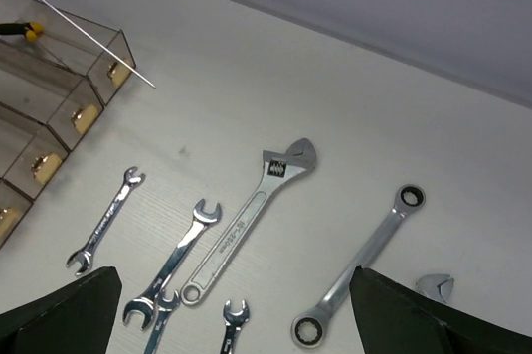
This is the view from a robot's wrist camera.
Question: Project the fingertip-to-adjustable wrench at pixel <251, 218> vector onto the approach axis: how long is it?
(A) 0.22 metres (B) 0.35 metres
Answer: A

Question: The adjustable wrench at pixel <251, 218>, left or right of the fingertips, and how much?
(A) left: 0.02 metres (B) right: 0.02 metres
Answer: B

